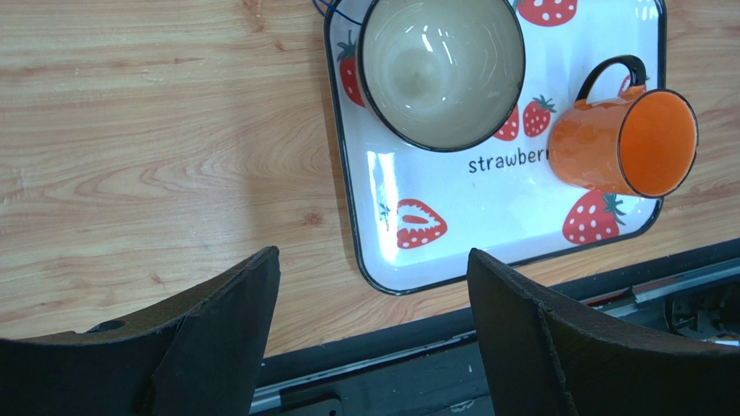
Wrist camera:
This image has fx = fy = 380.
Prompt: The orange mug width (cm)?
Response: 11.4 cm

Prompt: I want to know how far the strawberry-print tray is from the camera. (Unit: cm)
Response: 35.3 cm

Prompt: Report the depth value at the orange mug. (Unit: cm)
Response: 30.0 cm

